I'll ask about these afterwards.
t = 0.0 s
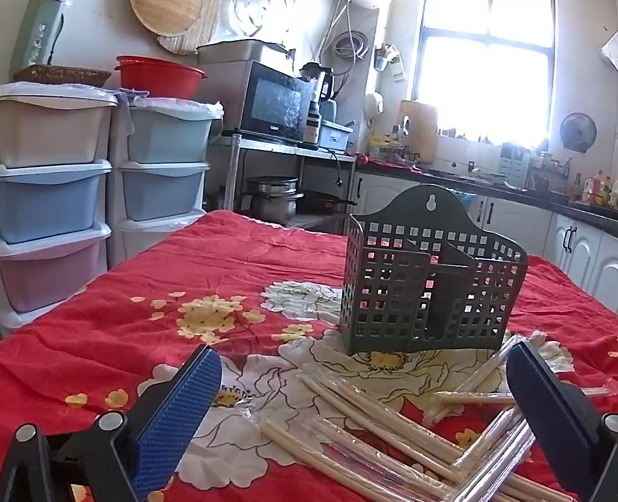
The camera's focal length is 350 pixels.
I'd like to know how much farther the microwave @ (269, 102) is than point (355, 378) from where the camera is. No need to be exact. ~932 mm
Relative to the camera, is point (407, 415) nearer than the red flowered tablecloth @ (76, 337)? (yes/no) Yes
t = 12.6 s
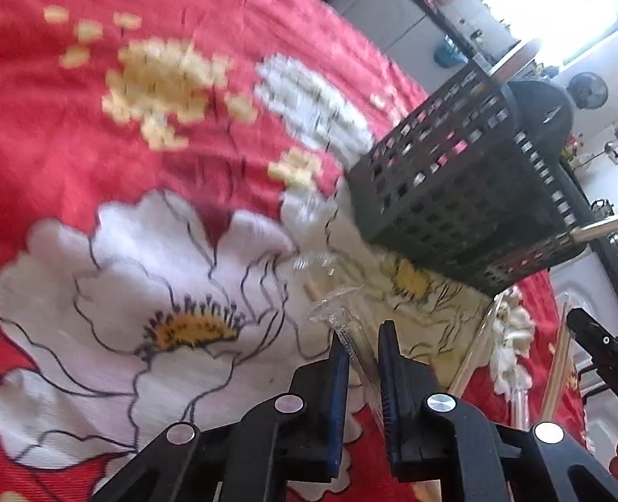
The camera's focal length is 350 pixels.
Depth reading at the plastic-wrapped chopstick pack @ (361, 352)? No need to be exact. ~110 mm
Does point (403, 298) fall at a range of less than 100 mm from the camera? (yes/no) No
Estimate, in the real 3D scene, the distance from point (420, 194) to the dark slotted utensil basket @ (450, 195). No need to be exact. ~18 mm
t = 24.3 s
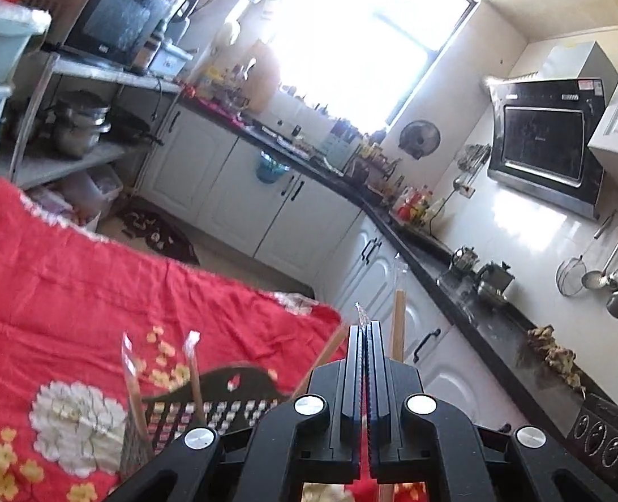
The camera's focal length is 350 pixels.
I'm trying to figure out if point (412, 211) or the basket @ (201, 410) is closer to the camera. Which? The basket @ (201, 410)
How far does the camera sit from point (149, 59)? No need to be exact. ~1138 mm
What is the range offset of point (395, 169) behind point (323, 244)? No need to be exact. ~354 mm
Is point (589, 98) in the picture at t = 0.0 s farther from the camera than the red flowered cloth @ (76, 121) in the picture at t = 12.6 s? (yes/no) Yes
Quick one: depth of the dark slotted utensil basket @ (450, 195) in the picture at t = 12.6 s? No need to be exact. ~181 mm
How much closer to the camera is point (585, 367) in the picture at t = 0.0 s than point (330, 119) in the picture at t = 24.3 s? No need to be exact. 2069 mm
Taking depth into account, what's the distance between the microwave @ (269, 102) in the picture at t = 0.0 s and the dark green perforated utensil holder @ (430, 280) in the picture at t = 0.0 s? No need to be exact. ~1092 mm
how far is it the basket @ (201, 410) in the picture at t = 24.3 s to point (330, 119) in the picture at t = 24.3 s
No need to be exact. ~2359 mm
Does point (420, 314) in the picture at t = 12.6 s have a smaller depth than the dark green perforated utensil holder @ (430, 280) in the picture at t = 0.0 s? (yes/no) Yes
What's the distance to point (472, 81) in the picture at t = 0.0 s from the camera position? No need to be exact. ~2274 mm
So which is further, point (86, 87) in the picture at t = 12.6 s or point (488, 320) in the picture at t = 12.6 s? Point (488, 320) in the picture at t = 12.6 s
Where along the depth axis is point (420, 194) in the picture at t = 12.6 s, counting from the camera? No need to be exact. ~180 mm
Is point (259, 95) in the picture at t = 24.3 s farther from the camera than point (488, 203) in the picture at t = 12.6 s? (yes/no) Yes
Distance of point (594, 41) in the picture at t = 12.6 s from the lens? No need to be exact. ~1508 mm
